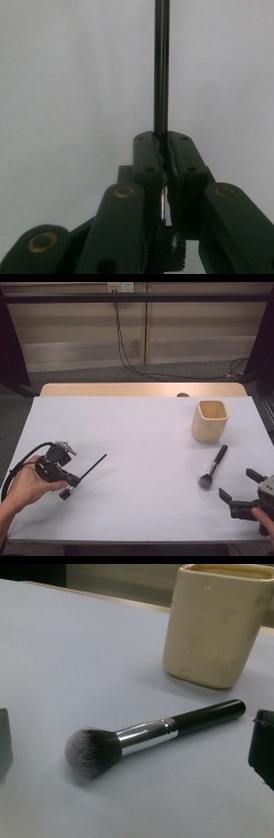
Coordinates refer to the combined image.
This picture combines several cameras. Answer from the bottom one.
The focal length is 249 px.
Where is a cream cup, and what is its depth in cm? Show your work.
Pixel: (221, 624)
Edges: (170, 613), (258, 631)
Size in the image = √((258 - 170)² + (631 - 613)²) = 90 px
Physical size ≈ 8.0 cm
Distance from the camera = focal length × physical size / size in the image = 249 × 8.0 / 90 = 22.1 cm
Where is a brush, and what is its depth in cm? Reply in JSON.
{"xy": [151, 735], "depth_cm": 18.9}
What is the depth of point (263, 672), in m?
0.291
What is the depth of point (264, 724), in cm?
8.3
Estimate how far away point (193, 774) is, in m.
0.178
